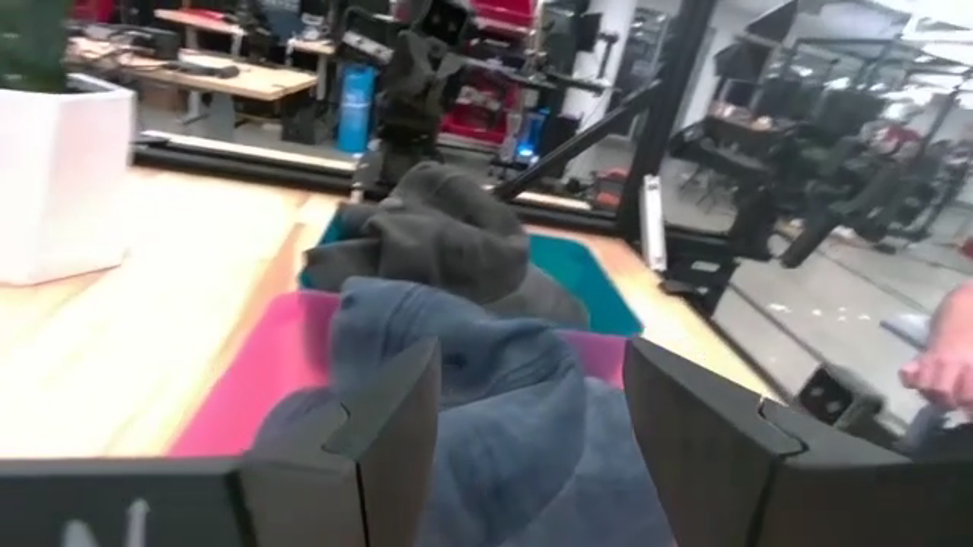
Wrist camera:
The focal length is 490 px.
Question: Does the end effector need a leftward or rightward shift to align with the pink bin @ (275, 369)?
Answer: Left

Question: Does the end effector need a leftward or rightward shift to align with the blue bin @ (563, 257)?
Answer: Right

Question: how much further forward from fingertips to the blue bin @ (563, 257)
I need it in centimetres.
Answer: 41 cm

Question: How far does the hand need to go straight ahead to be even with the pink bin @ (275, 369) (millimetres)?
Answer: 172 mm

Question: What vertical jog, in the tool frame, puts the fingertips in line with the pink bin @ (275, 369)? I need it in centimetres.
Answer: 10 cm down

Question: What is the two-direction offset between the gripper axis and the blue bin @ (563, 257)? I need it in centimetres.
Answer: 7 cm right, then 10 cm down

